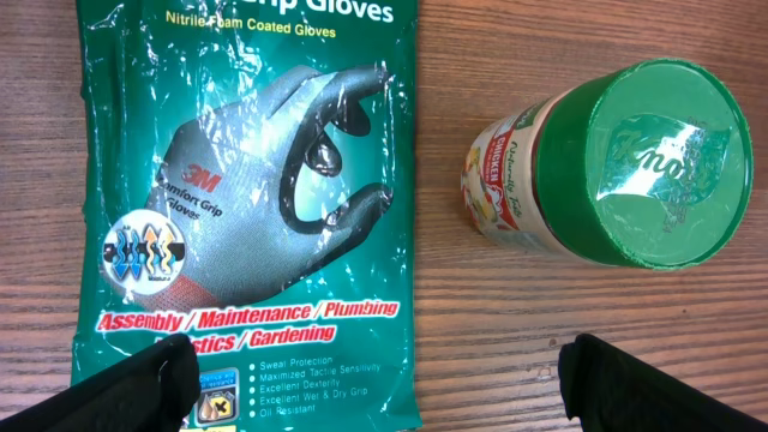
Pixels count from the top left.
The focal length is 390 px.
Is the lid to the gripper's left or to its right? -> right
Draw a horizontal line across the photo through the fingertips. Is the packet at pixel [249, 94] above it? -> yes
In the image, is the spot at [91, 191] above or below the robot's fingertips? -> above
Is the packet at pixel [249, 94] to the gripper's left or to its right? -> left
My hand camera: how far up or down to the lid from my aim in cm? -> up by 3.6 centimeters
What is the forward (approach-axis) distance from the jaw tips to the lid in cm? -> 4.3 centimeters
